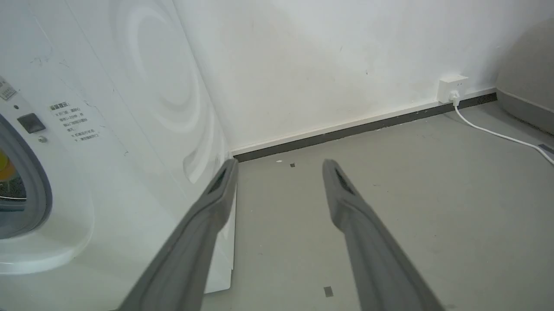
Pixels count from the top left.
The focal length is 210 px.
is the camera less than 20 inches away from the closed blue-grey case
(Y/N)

Not in this picture

Point to the wall socket.

(452, 88)

So how far away from us is pixel (122, 153) in this picture?

9.9 inches

